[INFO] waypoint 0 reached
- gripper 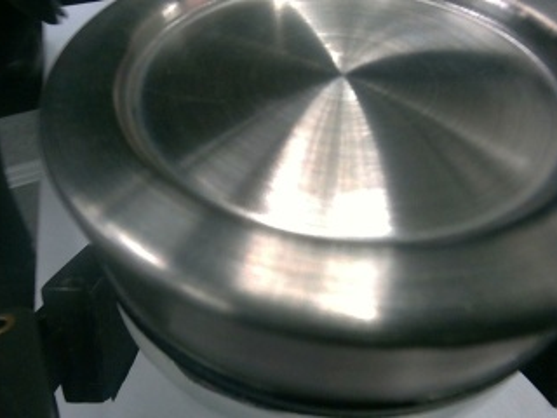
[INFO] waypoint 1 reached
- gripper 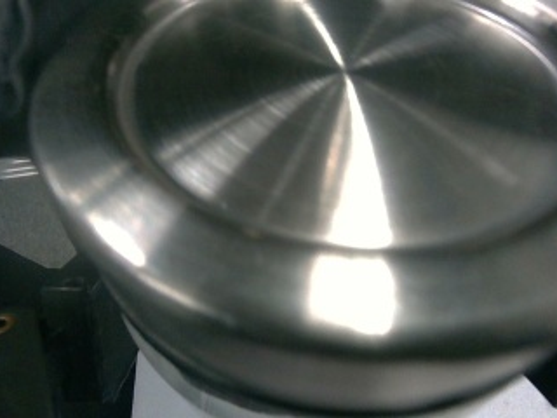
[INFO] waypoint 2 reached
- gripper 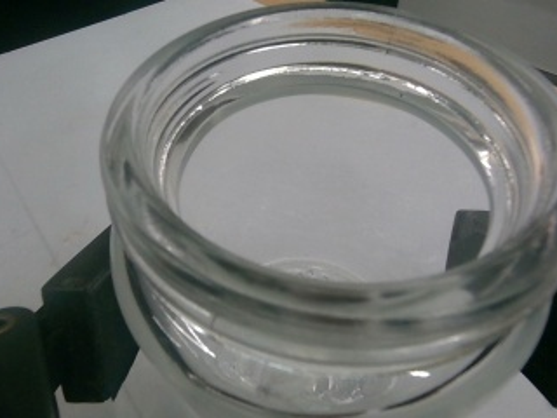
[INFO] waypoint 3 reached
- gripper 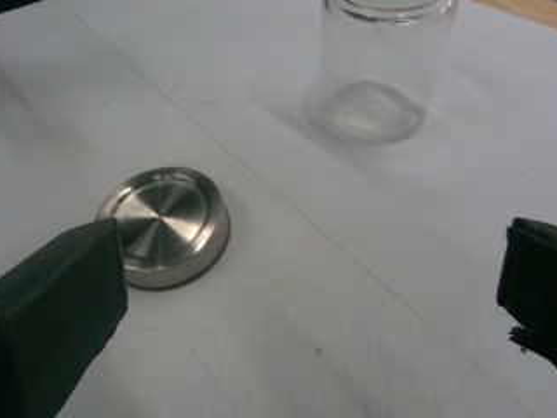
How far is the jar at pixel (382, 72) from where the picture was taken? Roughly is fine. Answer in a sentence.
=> Measured from the camera, the jar at pixel (382, 72) is 23 centimeters away.
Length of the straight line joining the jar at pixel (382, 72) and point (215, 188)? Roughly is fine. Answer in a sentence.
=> Between the jar at pixel (382, 72) and point (215, 188), the distance is 12 centimeters.
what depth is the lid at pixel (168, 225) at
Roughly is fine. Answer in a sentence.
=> The camera sees the lid at pixel (168, 225) at a depth of 20 centimeters.
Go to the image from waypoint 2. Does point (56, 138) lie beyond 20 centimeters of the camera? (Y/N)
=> Y
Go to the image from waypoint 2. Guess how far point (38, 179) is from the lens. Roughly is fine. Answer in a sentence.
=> Point (38, 179) lies at roughly 24 centimeters from the camera.
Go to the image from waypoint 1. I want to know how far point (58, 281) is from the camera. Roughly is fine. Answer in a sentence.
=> The camera's distance to point (58, 281) comes out to 7 centimeters.
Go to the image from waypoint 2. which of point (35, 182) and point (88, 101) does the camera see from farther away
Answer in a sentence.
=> Comparing point (88, 101) and point (35, 182), the more distant object is point (88, 101).
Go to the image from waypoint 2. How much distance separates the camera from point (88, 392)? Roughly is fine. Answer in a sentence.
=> Seen from the camera, point (88, 392) lies at a depth of 7 centimeters.
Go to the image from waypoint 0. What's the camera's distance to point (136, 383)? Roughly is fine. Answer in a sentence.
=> The z-distance from the camera to point (136, 383) is 16 centimeters.
